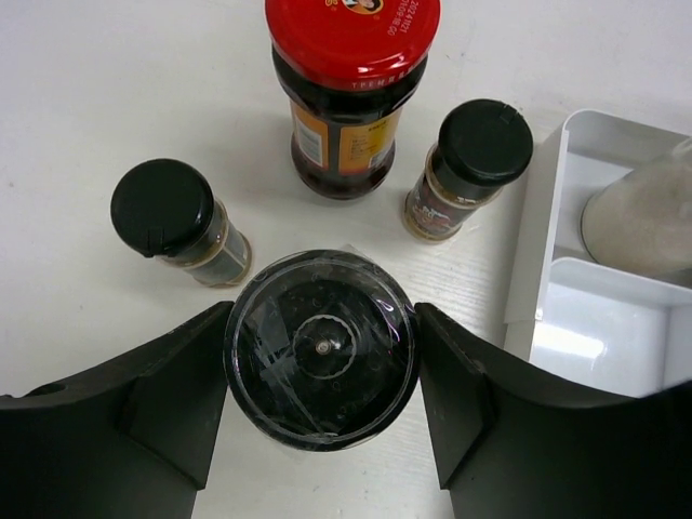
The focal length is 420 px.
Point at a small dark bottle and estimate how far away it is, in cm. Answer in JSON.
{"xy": [167, 215], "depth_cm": 16.7}
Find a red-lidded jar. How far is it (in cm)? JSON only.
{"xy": [349, 56], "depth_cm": 15.1}
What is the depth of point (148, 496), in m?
0.082
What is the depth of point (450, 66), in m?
0.304
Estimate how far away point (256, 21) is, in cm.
30.8
